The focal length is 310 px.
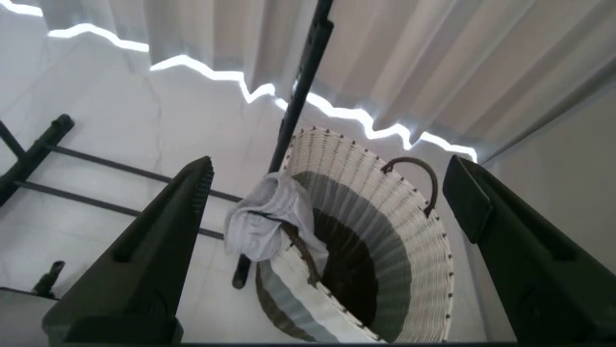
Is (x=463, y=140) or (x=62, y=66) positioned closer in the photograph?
(x=62, y=66)

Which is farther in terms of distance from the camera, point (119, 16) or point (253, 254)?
point (119, 16)

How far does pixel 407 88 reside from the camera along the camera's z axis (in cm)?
125.0

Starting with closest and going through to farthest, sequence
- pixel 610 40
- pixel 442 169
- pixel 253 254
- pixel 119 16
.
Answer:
pixel 253 254
pixel 610 40
pixel 119 16
pixel 442 169

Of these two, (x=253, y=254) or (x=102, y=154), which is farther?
(x=102, y=154)

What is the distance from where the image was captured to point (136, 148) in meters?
1.064

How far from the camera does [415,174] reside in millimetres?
1341

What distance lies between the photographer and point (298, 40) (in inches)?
44.59

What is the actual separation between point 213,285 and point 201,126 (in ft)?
1.940

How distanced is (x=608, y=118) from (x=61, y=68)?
1.848 metres

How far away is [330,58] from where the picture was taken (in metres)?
1.210

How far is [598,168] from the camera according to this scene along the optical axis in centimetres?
89.2

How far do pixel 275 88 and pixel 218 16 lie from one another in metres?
0.344

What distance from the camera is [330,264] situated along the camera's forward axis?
960 millimetres

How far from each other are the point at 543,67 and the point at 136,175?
148.2 centimetres

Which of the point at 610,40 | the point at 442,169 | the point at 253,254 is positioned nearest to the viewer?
the point at 253,254

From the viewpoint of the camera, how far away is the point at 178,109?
1.195 meters

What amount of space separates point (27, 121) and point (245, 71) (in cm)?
76.5

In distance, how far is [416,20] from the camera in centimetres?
106.2

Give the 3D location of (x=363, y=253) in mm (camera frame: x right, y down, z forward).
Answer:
(173, 229, 908)

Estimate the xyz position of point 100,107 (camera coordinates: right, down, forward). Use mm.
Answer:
(-733, -242, 1113)

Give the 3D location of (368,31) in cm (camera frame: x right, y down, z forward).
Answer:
(22.8, -51.1, 110.3)

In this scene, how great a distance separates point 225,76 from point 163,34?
0.279m
